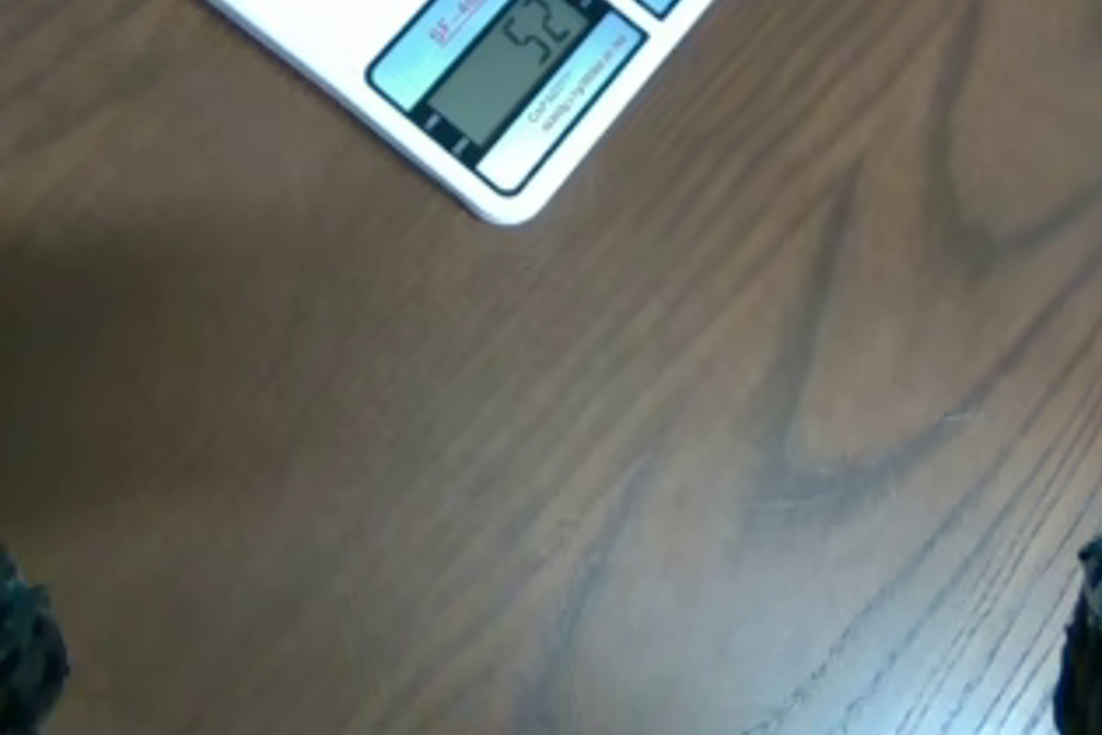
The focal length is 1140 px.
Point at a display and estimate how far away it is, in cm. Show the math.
Position in the image: (526, 43)
Opposite edges: (455, 123), (561, 2)
Size in pixels = sqrt((561 - 455)^2 + (123 - 2)^2) = 161 px
True size ≈ 4.9 cm
Distance = focal length * true size / size in pixels = 1140 * 4.9 / 161 = 34.7 cm
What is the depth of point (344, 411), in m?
0.316
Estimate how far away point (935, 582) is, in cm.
32.3
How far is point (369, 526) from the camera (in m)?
0.309
